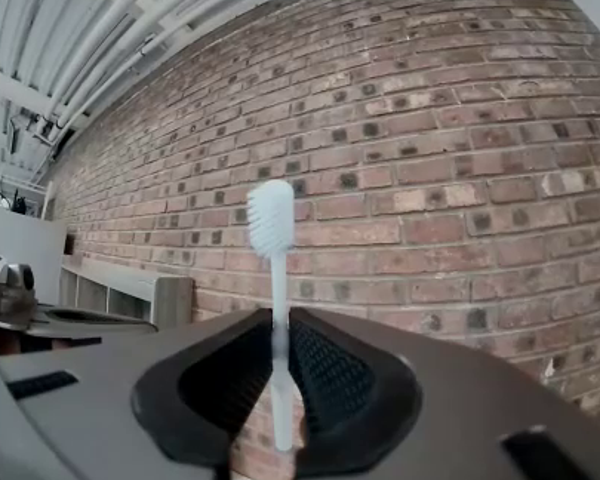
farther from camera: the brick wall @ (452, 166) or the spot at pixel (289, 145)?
spot at pixel (289, 145)
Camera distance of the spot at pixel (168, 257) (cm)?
67.3
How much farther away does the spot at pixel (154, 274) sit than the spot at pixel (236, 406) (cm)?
57.2
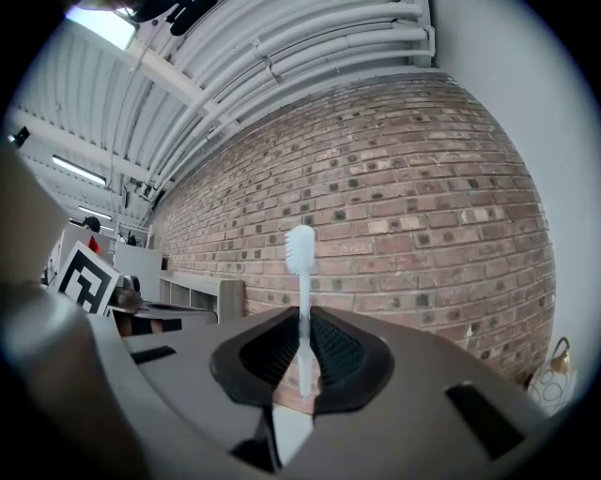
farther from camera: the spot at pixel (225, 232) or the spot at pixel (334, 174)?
spot at pixel (225, 232)
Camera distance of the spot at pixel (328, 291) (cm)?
45.1
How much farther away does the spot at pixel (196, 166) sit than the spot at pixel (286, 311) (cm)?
121.7
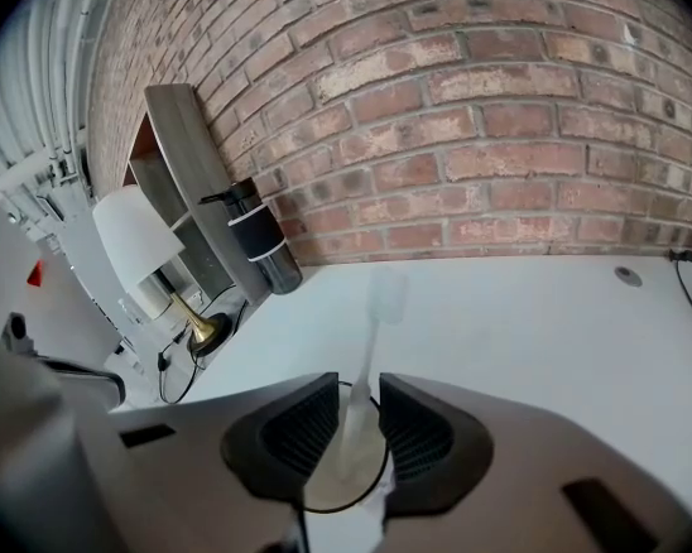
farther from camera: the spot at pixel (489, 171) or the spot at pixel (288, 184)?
spot at pixel (288, 184)
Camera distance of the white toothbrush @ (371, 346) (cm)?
24.9
